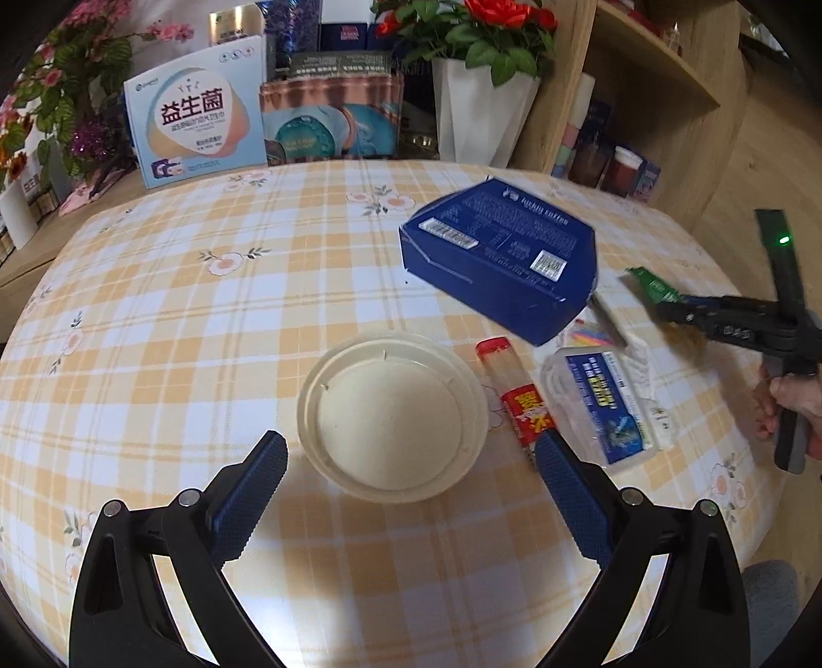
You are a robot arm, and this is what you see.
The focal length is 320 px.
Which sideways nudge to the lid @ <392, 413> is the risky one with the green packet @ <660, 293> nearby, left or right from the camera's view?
right

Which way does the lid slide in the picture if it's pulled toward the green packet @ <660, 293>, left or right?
right

